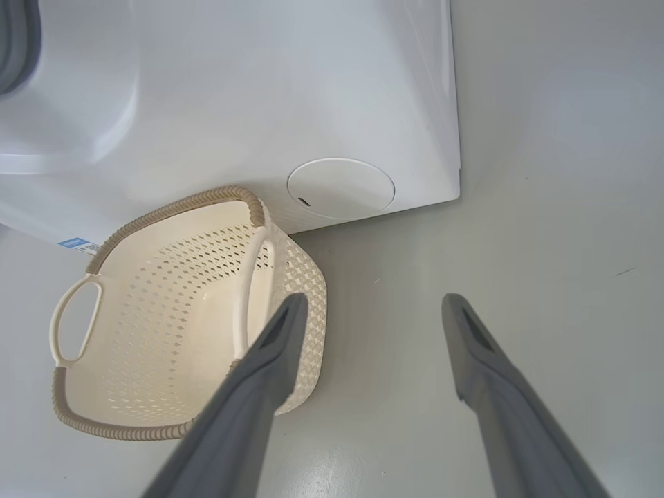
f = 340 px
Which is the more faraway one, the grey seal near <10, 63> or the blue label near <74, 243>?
Looks like the blue label.
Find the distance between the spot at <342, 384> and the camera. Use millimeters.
That's 335 mm.
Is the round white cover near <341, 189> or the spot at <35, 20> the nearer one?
Looks like the spot at <35, 20>.
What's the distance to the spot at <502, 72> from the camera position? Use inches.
It's roughly 15.4 in from the lens.
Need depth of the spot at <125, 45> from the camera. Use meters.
Around 0.219 m.
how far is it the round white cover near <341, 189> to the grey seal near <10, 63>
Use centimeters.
I'd say 25.9 cm.
